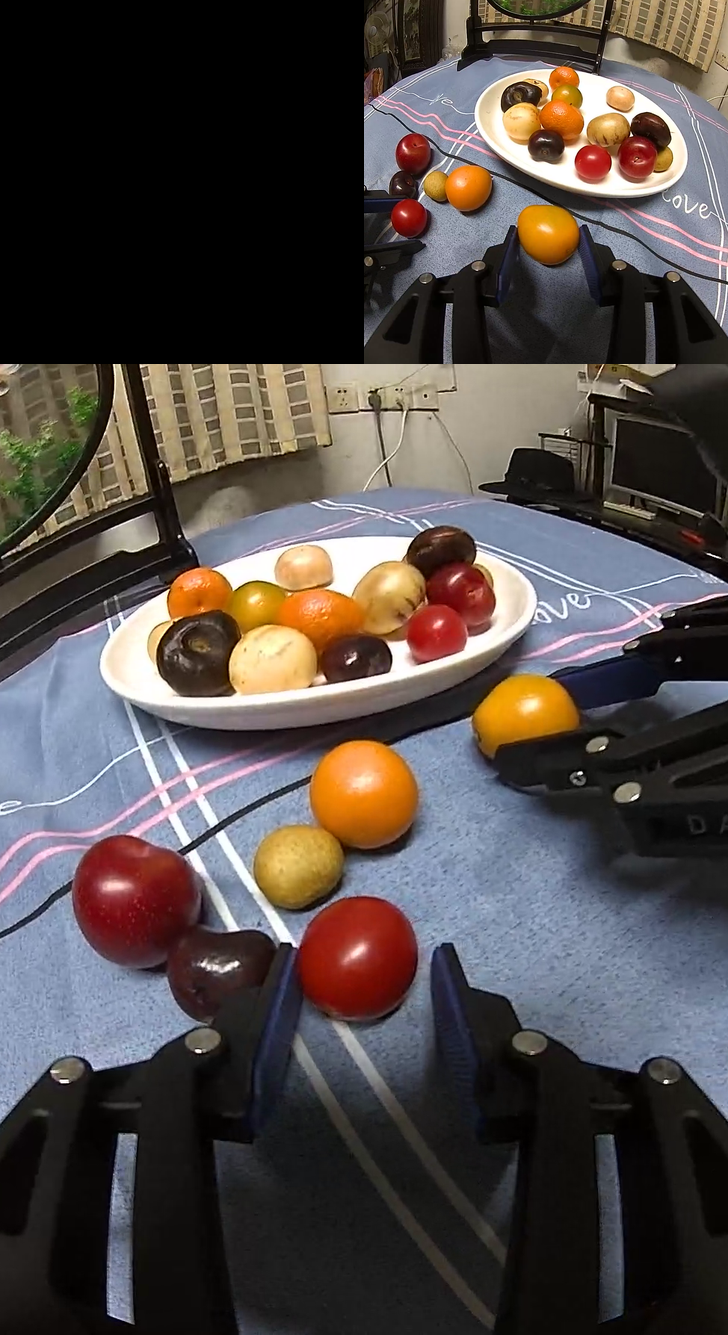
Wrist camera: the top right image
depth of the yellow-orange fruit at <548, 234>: 4.1 in
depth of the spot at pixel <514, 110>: 6.4 in
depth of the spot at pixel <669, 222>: 5.3 in
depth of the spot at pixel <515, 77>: 9.4 in
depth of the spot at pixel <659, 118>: 5.5 in
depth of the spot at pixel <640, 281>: 2.5 in
